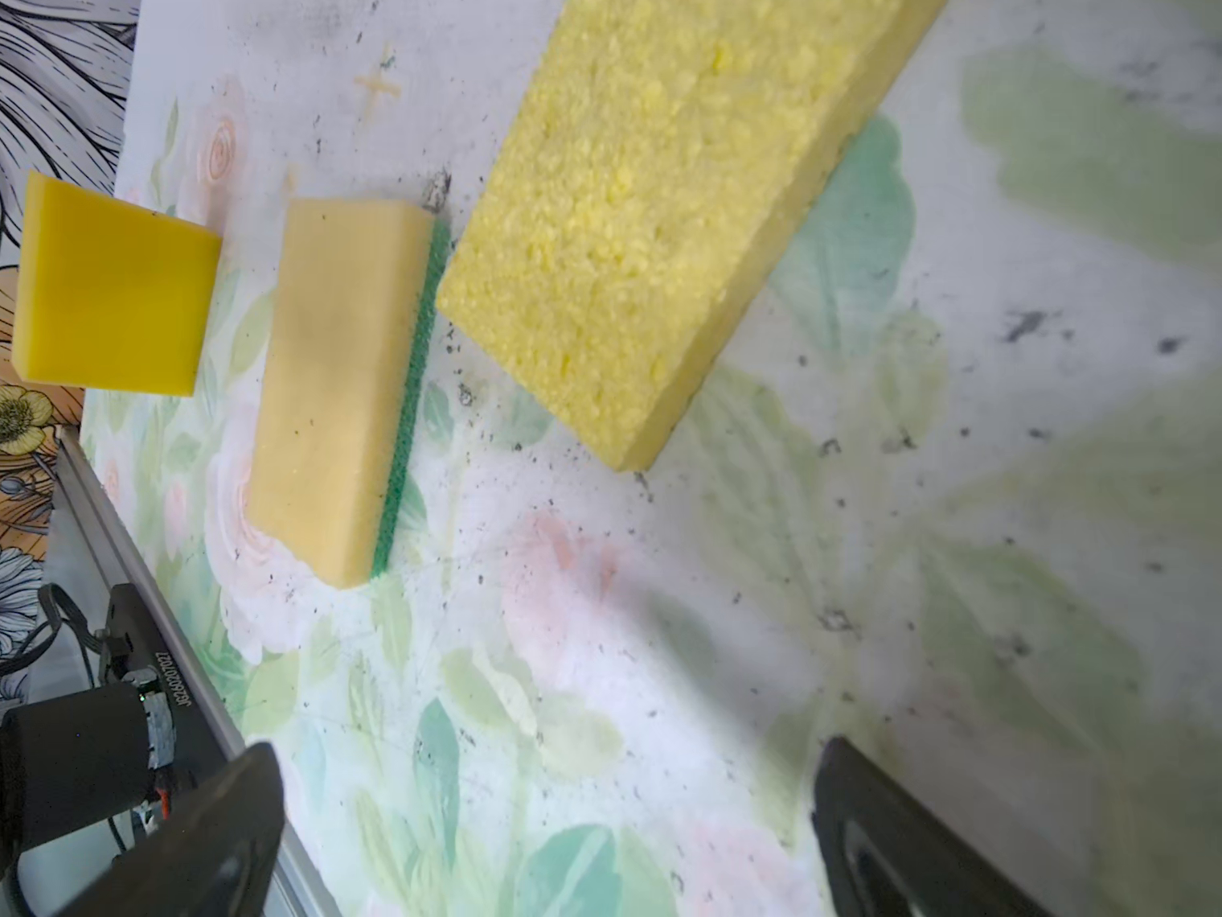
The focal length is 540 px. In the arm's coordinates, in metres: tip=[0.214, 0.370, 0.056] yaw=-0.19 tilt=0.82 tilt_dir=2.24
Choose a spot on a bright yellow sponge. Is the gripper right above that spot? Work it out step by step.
Bright yellow sponge: at (112, 298)
Spot straight below the gripper: (658, 693)
Error right in the image: about -0.259 m
Error up in the image: about 0.129 m
Image right, in the arm's axes = (cos(yaw), sin(yaw)) = (cos(-0.19), sin(-0.19)) = (0.982, -0.189)
Image up, in the arm's axes = (-sin(yaw), cos(yaw)) = (0.189, 0.982)
Move = error right * image right + error up * image up = -0.259 * (0.982, -0.189) + 0.129 * (0.189, 0.982) = (-0.230, 0.176) m
New position = tip + move = (0.214, 0.370) + (-0.230, 0.176) = (-0.016, 0.546) m
Distance to move = sqrt((-0.230)^2 + 0.176^2) = 0.290 m
Lined up (within 0.02 m)? 0.290 >= 0.02, so no
